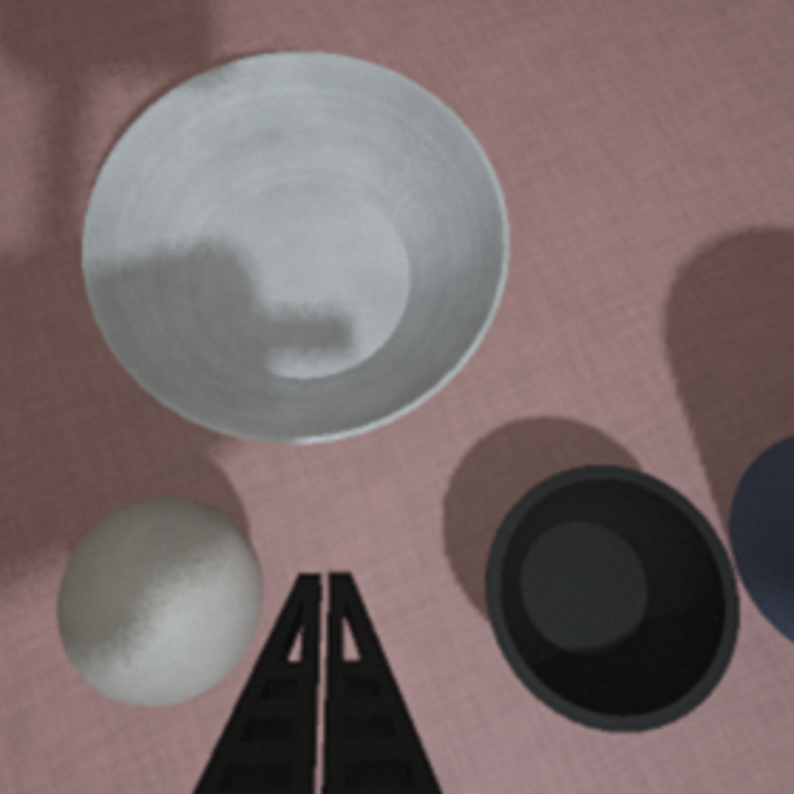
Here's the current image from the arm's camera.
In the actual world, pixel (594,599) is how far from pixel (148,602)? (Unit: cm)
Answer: 16.1
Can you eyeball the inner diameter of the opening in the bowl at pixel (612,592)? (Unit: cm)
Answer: 7.6
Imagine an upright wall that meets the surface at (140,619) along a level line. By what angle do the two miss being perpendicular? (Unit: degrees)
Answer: 8
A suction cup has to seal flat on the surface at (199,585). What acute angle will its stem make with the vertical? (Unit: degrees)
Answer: 35
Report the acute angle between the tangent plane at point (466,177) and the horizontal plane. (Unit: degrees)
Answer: 55
